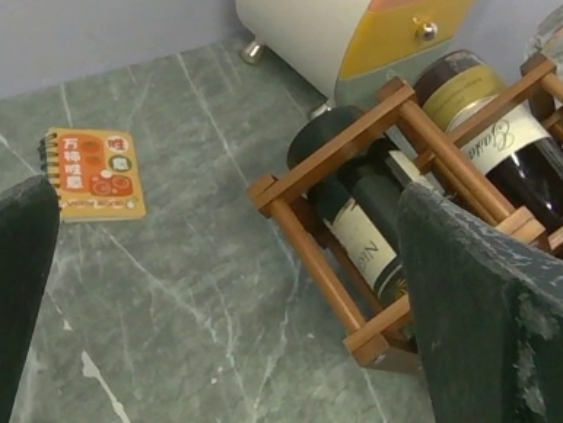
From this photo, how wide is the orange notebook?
I'd say 8.0 cm.
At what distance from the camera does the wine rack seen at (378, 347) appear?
Approximately 33.6 cm.
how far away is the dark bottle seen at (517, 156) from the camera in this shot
Approximately 48.6 cm.
